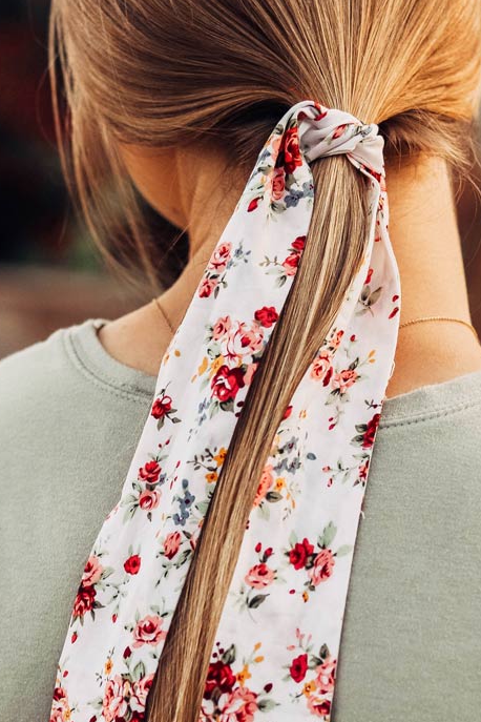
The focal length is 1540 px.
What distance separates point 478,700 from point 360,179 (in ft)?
1.20

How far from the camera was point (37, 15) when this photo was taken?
1547 centimetres

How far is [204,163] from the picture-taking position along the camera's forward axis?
1139mm

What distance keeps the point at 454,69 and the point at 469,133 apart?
145 millimetres

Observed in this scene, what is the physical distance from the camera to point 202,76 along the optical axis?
107 cm

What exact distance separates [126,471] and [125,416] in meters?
0.04

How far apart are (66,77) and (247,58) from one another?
25cm

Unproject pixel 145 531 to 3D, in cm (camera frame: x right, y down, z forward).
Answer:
(-6, 11, 102)

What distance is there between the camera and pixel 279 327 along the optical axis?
3.42 feet

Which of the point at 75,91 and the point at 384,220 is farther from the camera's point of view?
the point at 75,91

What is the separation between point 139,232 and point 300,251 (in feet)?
1.11

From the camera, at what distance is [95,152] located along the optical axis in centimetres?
128

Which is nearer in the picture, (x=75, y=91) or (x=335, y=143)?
(x=335, y=143)

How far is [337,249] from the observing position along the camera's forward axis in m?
1.05

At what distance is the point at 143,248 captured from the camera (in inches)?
54.1

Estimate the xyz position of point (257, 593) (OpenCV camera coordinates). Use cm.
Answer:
(1, 15, 96)

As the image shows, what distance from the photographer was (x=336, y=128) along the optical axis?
103 centimetres

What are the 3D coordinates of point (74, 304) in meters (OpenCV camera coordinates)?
(-0.99, -0.34, 9.25)

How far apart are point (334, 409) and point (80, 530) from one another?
0.21 metres

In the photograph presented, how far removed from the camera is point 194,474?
100 cm

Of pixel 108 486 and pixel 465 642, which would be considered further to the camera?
pixel 108 486
